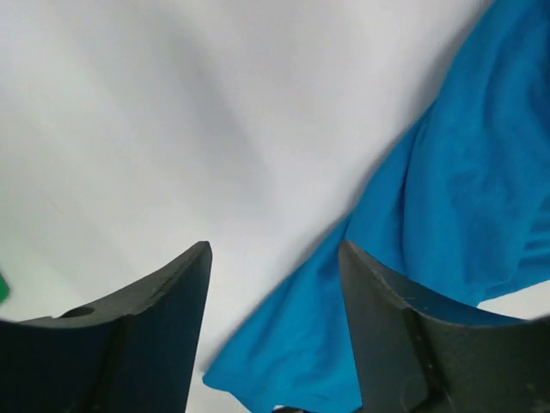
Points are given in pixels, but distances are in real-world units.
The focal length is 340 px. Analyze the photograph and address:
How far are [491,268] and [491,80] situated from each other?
0.128 meters

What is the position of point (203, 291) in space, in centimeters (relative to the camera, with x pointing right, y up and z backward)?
(-3.1, -3.3, -13.7)

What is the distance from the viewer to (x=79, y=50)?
231mm

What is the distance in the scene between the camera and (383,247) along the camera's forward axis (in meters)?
0.258

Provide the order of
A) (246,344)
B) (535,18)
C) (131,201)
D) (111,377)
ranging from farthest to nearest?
(246,344)
(131,201)
(535,18)
(111,377)

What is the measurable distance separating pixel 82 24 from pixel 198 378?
0.341m

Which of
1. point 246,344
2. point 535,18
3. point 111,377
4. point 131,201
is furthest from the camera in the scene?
point 246,344

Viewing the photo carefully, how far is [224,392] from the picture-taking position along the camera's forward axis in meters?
0.370

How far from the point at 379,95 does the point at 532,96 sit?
92 mm

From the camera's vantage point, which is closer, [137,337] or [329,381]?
[137,337]

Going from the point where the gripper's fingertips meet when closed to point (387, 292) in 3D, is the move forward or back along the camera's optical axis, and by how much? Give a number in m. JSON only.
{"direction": "back", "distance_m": 0.059}

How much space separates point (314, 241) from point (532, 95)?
0.176 meters

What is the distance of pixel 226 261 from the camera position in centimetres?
29.5

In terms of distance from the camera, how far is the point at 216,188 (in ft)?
0.872

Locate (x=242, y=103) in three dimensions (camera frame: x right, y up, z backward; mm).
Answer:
(-25, 75, -237)

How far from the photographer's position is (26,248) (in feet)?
1.013

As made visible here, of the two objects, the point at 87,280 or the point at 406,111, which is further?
the point at 87,280

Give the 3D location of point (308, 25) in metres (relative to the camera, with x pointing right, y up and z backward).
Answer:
(0.020, 0.117, -0.213)

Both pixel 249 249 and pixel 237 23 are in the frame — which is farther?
pixel 249 249

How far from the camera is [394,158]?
0.786 feet

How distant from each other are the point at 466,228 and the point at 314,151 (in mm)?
122

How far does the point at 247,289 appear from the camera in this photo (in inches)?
12.07

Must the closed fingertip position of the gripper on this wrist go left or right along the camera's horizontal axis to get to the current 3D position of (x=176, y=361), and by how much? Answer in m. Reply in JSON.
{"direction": "left", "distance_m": 0.029}

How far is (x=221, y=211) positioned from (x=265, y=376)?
0.603ft

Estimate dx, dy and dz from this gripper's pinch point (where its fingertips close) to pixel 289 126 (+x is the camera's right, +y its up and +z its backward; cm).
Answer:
(1.0, 7.7, -9.2)

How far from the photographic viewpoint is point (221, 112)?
0.241m

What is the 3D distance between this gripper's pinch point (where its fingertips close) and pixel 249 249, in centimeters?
14.1
